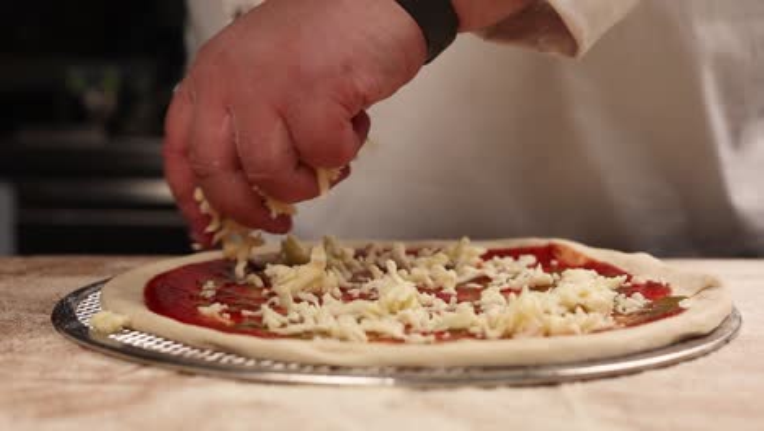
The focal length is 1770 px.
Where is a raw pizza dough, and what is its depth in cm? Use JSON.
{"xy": [454, 351], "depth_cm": 80.2}
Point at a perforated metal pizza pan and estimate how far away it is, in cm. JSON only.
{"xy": [330, 374], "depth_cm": 79.2}
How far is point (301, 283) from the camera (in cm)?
95.0
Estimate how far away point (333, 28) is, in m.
0.911
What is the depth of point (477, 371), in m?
0.801
